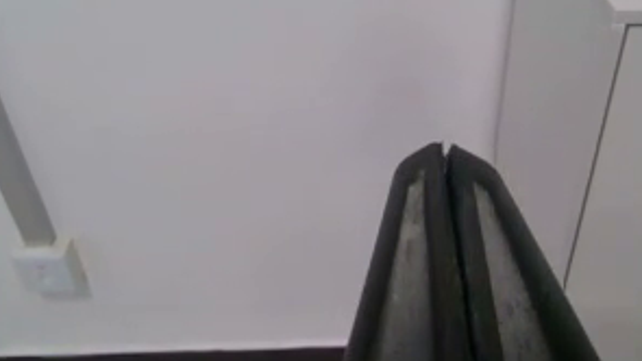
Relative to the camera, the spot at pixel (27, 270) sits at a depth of 78.0 centimetres.
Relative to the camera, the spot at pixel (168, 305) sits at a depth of 84.0 centimetres.
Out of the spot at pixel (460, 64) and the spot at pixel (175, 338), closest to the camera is the spot at pixel (460, 64).
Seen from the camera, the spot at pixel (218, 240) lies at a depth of 77.7 centimetres.
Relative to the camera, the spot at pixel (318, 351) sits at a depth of 88.0 centimetres.
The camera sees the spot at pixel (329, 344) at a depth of 87.9 centimetres.
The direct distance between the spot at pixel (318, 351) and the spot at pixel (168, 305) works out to 19.1 centimetres.
